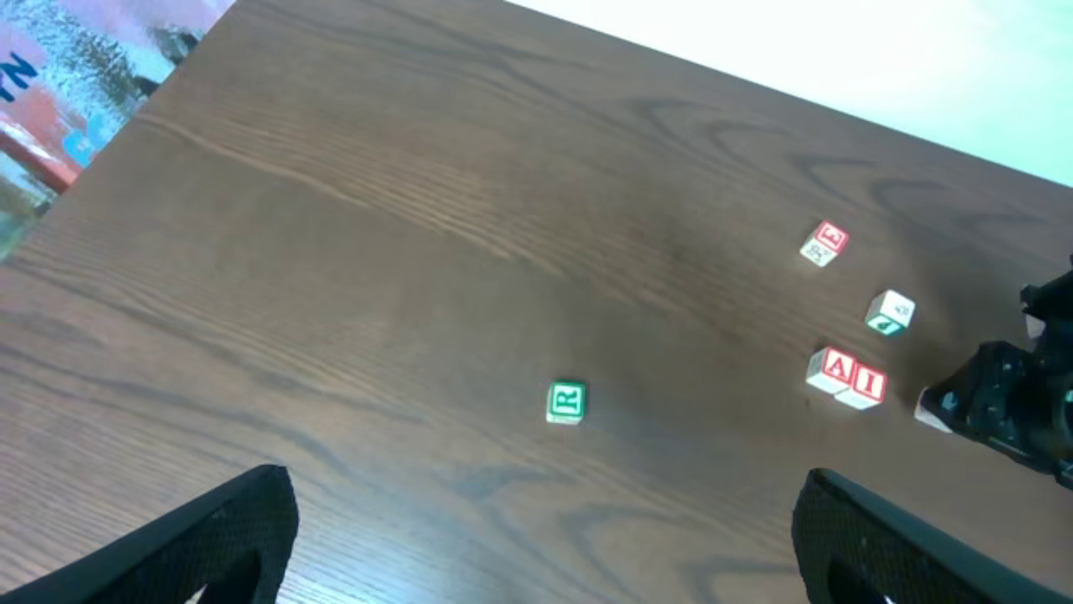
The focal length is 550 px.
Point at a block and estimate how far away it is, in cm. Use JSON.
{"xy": [889, 317], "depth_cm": 53.2}
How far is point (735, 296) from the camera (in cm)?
55.9
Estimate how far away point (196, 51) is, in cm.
63.5
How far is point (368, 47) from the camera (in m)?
0.66
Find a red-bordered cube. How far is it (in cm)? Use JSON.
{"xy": [865, 393], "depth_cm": 49.6}
